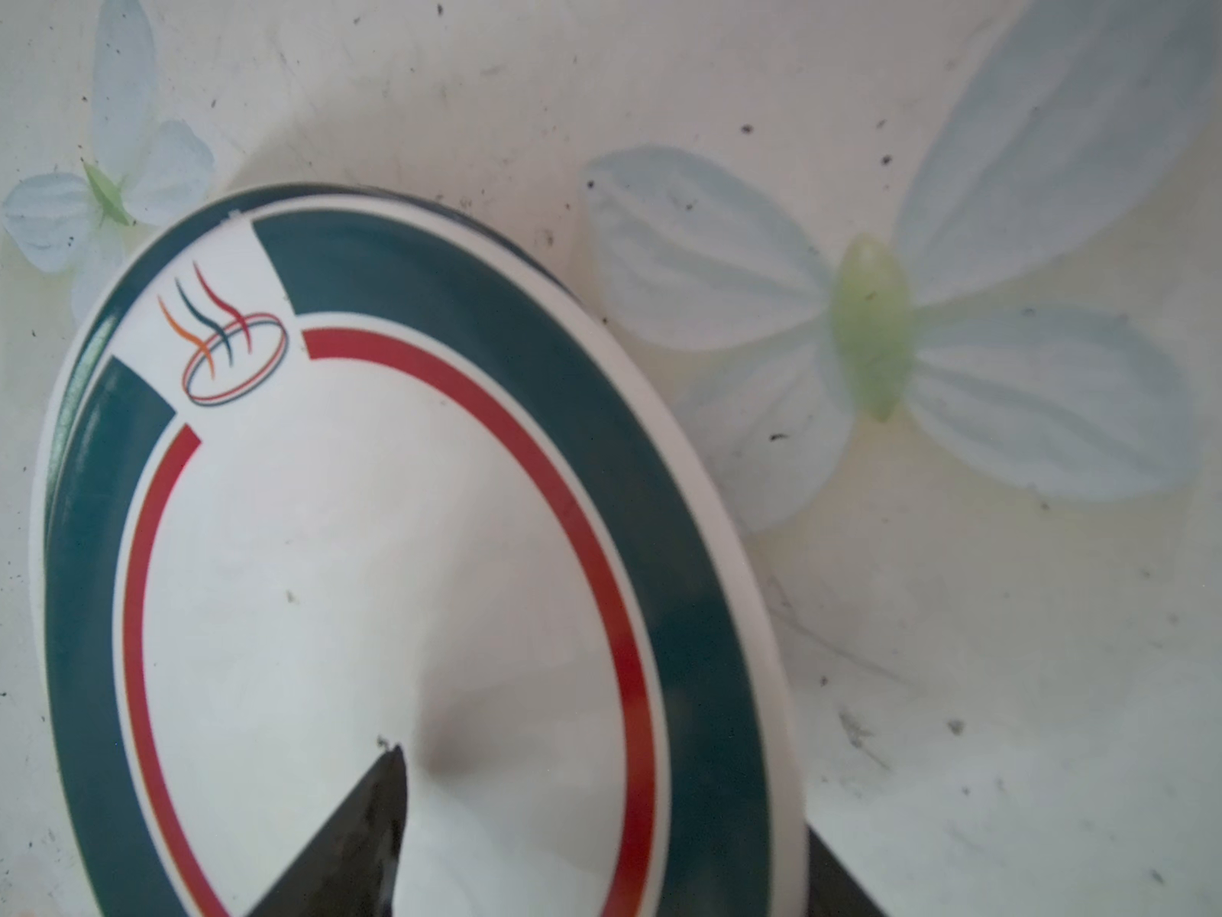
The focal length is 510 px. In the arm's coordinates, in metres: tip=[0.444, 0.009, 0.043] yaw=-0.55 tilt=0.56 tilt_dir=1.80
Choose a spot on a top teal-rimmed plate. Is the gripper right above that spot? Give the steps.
Top teal-rimmed plate: pixel (303, 568)
Going straight down, the gripper lands at: (607, 701)
Offset right in the picture ≈ -0.068 m
Offset up in the picture ≈ 0.030 m
Picture right, in the arm's axes = (cos(yaw), sin(yaw)) = (cos(-0.55), sin(-0.55)) = (0.853, -0.523)
Picture up, in the arm's axes = (-sin(yaw), cos(yaw)) = (0.523, 0.853)
Move = offset right · picture right + offset up · picture up = -0.068 · (0.853, -0.523) + 0.030 · (0.523, 0.853) = (-0.042, 0.061) m
Target = tip + move = (0.444, 0.009) + (-0.042, 0.061) = (0.402, 0.070) m
Distance to move = √((-0.042)² + 0.061²) = 0.074 m
Lined up (within 0.02 m)? 0.074 ≥ 0.02, so no
